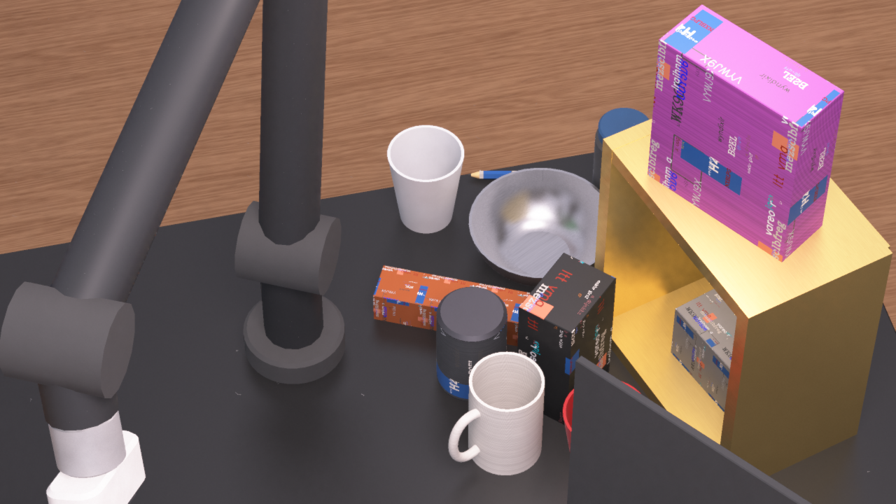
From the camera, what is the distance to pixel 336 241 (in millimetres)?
2772

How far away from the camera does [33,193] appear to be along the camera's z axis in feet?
14.003

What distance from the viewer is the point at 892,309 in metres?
4.114

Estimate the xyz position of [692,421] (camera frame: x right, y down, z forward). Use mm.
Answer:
(257, 178, 2801)

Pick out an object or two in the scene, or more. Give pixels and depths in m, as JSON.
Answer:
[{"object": "cup", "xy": [425, 176], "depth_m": 3.009}, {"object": "mug", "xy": [502, 414], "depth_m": 2.698}]

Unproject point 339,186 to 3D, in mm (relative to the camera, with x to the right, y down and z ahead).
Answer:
(-174, -105, 4279)

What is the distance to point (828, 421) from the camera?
108.68 inches

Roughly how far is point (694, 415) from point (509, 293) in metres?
0.244

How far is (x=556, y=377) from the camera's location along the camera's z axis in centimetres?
276.8

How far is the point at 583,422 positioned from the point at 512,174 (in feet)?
2.023

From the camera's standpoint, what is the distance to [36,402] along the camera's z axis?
9.311ft

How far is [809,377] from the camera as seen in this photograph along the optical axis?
8.778ft

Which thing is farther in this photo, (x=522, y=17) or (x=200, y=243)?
(x=522, y=17)

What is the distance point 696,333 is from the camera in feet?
9.132

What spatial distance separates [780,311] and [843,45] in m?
2.003

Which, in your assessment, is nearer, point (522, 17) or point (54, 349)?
point (54, 349)

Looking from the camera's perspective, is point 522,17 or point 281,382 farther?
point 522,17

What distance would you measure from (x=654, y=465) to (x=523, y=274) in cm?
54.4
